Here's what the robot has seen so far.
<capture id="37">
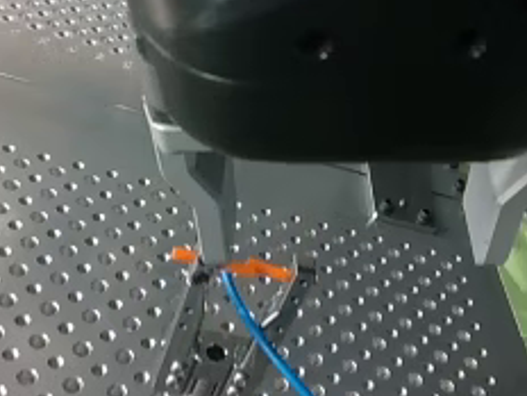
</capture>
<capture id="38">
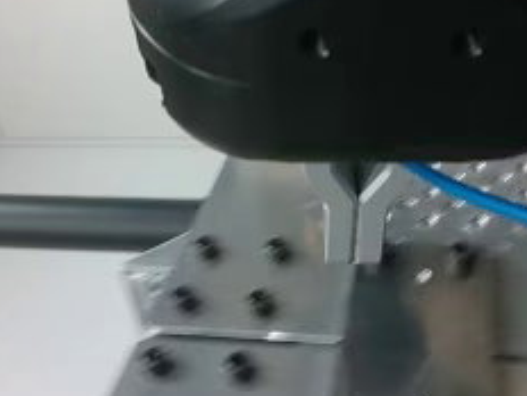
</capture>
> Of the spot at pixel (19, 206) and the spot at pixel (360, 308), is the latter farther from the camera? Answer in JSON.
{"value": false}
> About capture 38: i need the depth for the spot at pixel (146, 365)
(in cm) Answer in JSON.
{"value_cm": 23.9}
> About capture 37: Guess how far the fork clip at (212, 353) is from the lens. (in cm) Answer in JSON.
{"value_cm": 20.9}
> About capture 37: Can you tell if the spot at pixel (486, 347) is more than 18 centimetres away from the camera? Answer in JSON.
{"value": true}
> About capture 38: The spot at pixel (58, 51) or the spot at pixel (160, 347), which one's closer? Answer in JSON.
{"value": "spot at pixel (160, 347)"}
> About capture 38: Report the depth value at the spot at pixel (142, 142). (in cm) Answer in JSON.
{"value_cm": 170.2}
